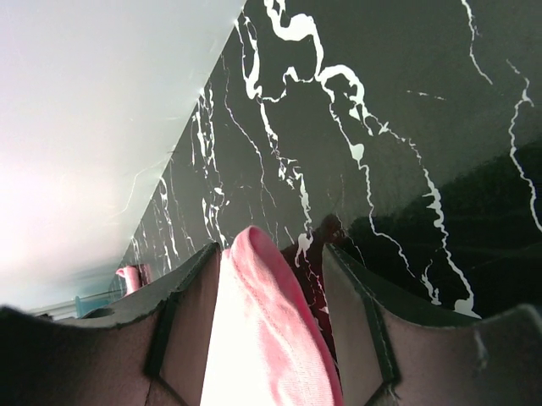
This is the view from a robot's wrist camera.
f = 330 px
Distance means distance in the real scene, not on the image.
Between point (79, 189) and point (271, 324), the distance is 0.281 m.
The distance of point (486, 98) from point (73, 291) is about 0.942 m.
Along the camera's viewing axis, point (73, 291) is 0.813 m out.
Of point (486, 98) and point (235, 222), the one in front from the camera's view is point (486, 98).
